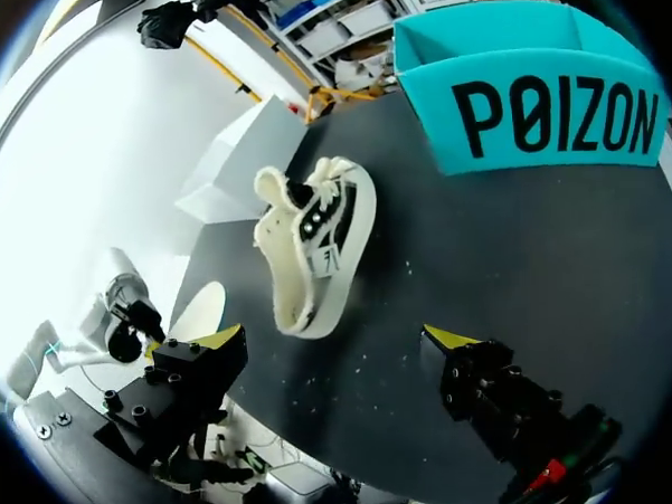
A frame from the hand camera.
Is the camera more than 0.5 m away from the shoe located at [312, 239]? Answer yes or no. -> no
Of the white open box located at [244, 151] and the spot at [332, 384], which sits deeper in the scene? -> Probably the white open box located at [244, 151].
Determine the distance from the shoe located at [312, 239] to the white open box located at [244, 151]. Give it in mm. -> I get 322 mm.
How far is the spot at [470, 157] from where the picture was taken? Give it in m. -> The depth is 0.235 m.
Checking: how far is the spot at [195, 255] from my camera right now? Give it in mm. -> About 683 mm.
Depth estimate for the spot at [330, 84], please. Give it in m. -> It's roughly 2.077 m from the lens.
